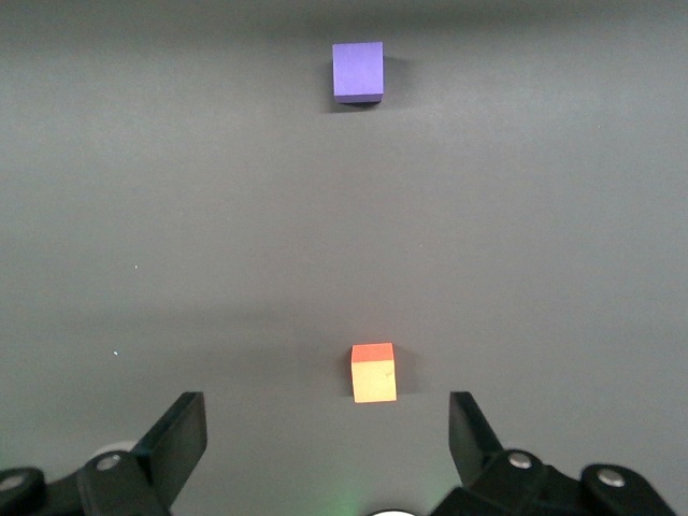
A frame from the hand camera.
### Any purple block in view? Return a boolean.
True

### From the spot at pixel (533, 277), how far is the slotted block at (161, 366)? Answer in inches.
No slotted block in view, so I can't say.

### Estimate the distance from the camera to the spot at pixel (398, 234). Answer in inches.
Depth: 23.9 inches.

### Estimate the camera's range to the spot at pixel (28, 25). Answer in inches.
It's roughly 22.5 inches from the lens.

